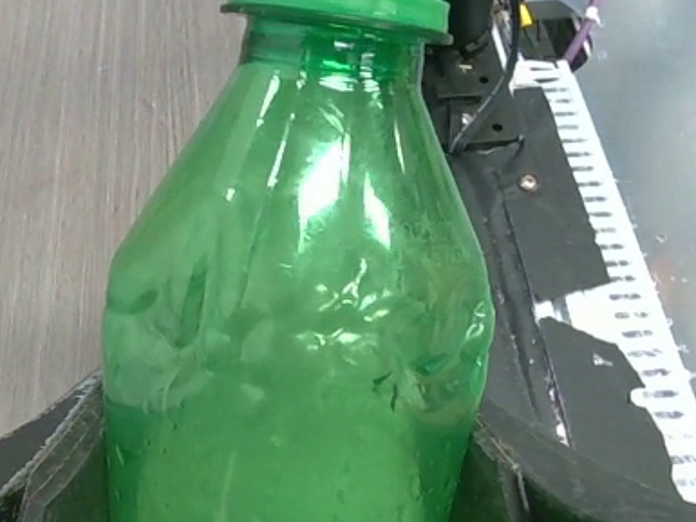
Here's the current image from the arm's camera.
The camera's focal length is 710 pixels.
| the surface at (559,33) camera distance (mm) | 499 |
| distance from camera to the surface at (675,401) (mm) | 357 |
| distant one of the surface at (140,354), the surface at (4,33) | surface at (4,33) |
| camera-to-surface at (107,360) distance (mm) | 104 |
| the surface at (581,333) z-depth (mm) | 374 |
| sensor-to-surface at (510,188) distance (mm) | 421 |
